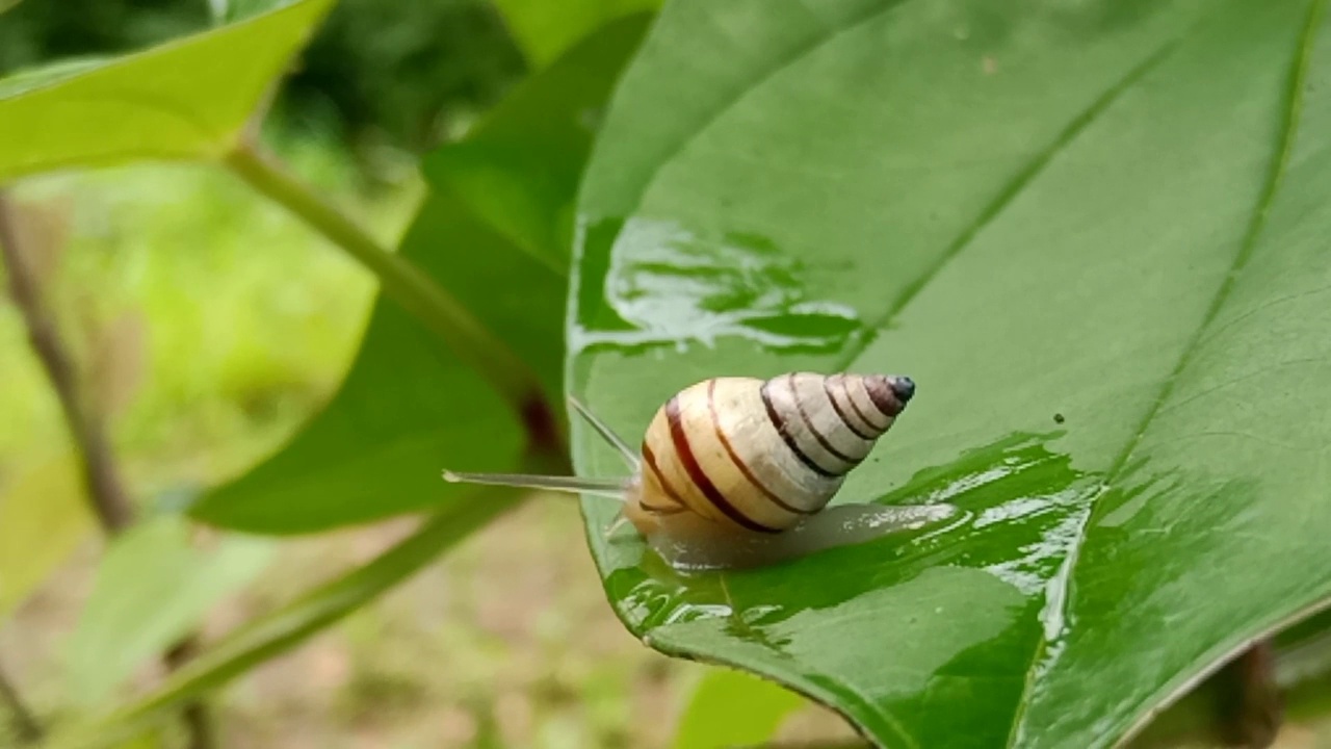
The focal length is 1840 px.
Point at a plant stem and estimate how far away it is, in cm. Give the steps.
Pixel: (405, 289)
Edge pixels: (237, 146), (556, 439)
Size in the image = √((556 - 237)² + (439 - 146)²) = 433 px
Actual size ≈ 3.8 cm
Depth = focal length × actual size / size in the image = 1840 × 3.8 / 433 = 16.1 cm
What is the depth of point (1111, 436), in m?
0.11
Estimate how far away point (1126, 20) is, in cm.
12.8
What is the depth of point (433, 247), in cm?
16.7
